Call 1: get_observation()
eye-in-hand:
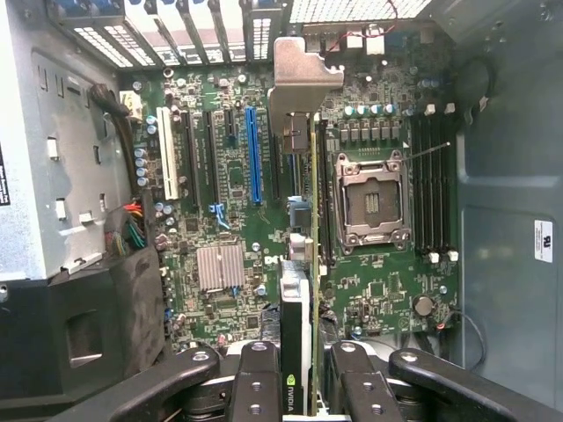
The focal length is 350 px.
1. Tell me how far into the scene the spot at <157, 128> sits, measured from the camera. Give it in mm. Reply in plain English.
Close to 330mm.
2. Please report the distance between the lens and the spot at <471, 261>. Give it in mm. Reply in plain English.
Roughly 344mm from the viewpoint.
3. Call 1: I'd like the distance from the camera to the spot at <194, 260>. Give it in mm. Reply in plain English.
Its depth is about 349mm.
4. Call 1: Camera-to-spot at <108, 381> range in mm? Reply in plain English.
Somewhere near 227mm.
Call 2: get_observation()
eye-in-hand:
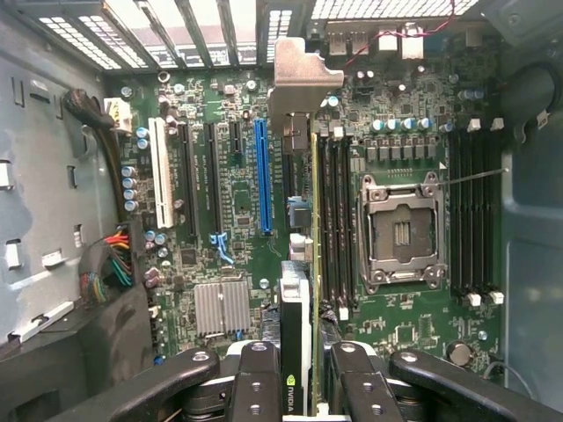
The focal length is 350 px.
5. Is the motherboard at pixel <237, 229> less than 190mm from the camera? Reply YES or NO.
NO
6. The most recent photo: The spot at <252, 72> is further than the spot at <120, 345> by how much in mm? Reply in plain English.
Something like 67mm.
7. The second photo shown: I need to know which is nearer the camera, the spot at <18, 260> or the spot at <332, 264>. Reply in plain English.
That's the spot at <18, 260>.
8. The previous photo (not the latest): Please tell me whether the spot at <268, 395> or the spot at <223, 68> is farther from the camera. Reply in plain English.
I'd go with the spot at <223, 68>.
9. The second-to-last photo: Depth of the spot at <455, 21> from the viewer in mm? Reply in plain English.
Close to 276mm.
